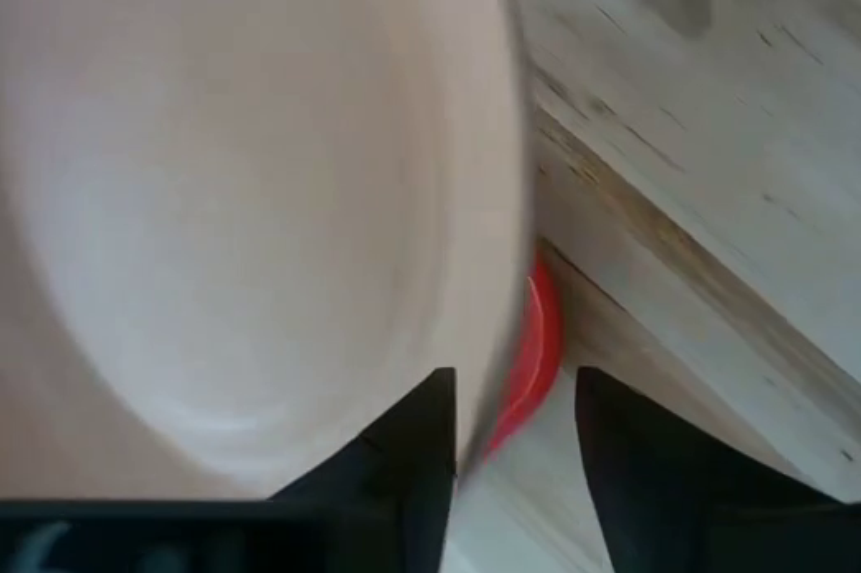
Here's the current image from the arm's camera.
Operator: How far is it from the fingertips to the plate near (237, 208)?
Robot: approximately 0.105 m
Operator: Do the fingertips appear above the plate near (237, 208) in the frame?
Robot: no
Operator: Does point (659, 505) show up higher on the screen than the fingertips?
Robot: no
